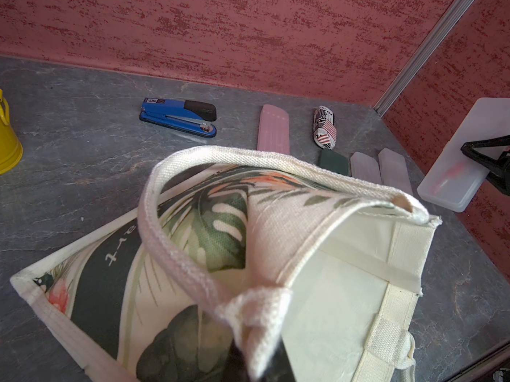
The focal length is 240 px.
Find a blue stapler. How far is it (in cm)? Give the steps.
Location: (187, 115)
Edges: (142, 105), (212, 121)
Apparent span = sqrt((212 - 142)^2 + (121 - 105)^2) = 72 px
True span: about 14.0 cm
Distance from the camera = focal length * true span / apparent span = 240 * 14.0 / 72 = 46.7 cm
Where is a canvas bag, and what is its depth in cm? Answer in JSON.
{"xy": [283, 246], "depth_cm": 8.6}
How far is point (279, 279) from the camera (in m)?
0.077
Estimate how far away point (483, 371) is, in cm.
42.5
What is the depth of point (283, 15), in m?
0.595
